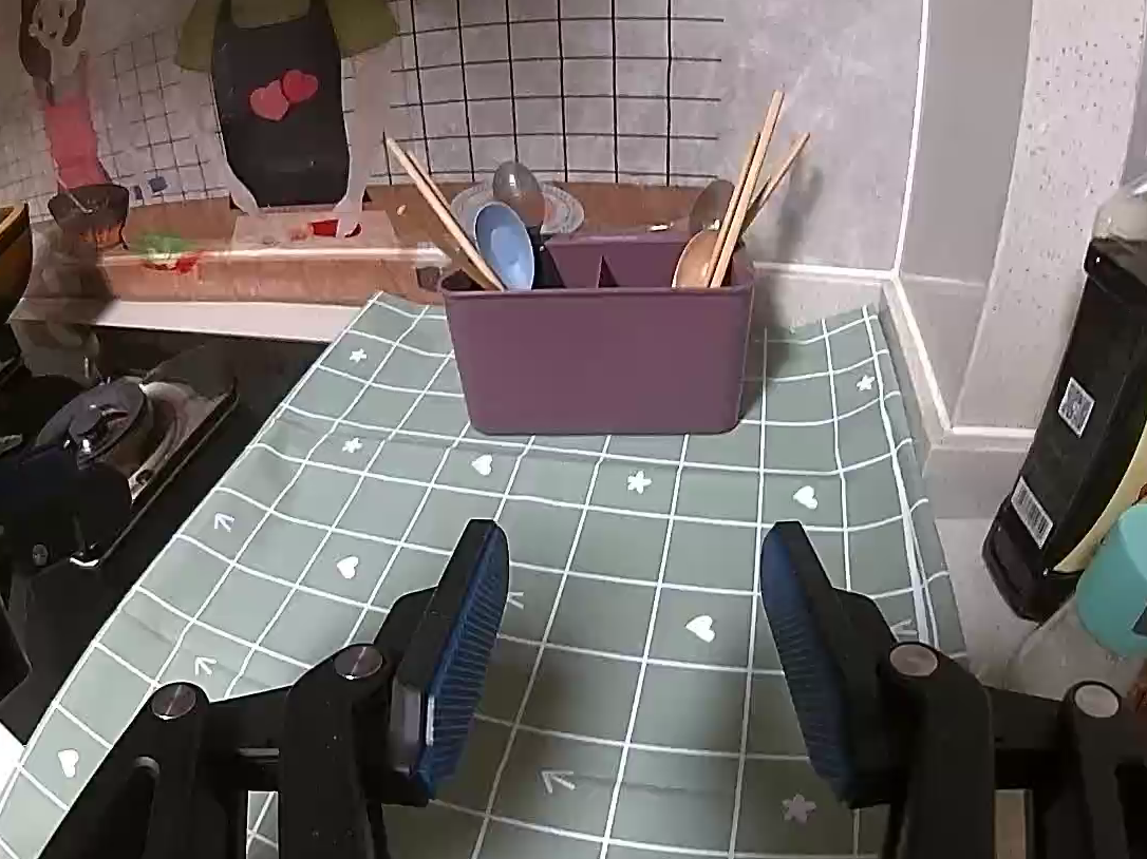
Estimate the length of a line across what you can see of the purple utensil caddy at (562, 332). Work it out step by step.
Real size ≈ 17.7 cm
Opposite edges: (450, 332), (748, 332)
Size in pixels = 748 − 450 = 298 px
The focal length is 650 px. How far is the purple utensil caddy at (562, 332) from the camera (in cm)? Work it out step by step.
Depth = focal length × real size ÷ size in pixels = 650 × 17.7 ÷ 298 = 38.6 cm
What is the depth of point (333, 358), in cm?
48.3
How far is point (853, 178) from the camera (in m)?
0.455
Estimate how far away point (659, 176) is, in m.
0.482
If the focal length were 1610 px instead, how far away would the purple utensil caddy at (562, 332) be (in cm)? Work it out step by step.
Depth = focal length × real size ÷ size in pixels = 1610 × 17.7 ÷ 298 = 95.6 cm
